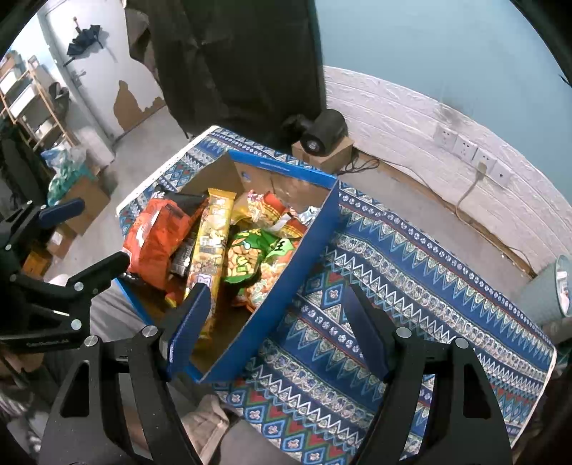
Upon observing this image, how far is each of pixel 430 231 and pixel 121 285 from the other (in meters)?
0.941

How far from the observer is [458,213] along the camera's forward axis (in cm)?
68.8

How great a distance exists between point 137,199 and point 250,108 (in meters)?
0.458

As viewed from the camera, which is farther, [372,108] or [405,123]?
[372,108]

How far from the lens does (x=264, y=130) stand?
2.482 feet

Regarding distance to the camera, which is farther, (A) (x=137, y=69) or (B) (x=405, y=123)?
(A) (x=137, y=69)

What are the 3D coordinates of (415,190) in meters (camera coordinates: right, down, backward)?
(0.598, -0.176, -0.806)

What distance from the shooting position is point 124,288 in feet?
0.794

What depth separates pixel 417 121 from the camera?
1.982 ft

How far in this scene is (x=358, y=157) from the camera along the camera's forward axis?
37.19 inches

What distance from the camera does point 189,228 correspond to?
0.950 ft

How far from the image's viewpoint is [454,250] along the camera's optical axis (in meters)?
0.649

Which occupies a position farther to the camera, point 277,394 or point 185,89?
point 185,89

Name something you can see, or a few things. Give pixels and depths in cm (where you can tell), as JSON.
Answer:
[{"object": "long gold pack", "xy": [211, 243], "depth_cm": 27.8}, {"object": "blue-edged cardboard box", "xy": [297, 272]}, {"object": "grey bin", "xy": [551, 290]}, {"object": "orange pack", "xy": [154, 236], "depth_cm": 25.5}, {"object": "green peanut pack", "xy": [247, 258], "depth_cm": 28.0}, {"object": "patterned blue cloth", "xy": [411, 268], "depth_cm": 30.2}]

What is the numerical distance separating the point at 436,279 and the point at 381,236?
12.2 centimetres

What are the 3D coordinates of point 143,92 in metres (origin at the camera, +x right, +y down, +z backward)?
(-1.424, -1.478, -1.683)

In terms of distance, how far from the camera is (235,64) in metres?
0.500

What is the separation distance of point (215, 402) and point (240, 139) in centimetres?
65.3
